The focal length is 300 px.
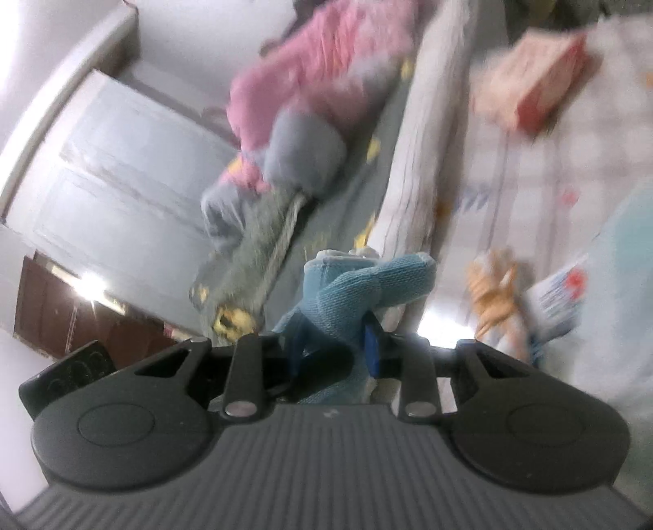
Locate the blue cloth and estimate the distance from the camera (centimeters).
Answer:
(359, 294), 12.4 centimeters

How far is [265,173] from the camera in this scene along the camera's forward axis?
2.121ft

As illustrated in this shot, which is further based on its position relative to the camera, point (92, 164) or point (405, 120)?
point (92, 164)

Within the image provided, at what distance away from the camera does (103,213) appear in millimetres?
2170

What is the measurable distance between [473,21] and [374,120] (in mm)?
379

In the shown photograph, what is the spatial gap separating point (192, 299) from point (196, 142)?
70.59 inches

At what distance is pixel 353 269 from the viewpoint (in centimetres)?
13.8

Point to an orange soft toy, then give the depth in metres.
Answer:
(494, 289), 0.242 metres

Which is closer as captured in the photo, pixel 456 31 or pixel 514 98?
pixel 514 98

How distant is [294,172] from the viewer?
2.006 feet

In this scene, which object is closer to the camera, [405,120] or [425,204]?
[425,204]

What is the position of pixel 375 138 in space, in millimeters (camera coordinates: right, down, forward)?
(89, -230, 590)

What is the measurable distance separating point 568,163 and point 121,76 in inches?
168.86

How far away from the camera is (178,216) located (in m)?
2.538

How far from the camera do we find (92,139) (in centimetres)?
206.8

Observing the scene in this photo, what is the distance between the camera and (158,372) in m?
0.069

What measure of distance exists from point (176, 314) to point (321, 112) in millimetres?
2487

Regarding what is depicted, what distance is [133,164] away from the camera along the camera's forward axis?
2.311m

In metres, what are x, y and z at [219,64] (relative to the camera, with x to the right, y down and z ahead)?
(-1.178, -1.957, 2.614)
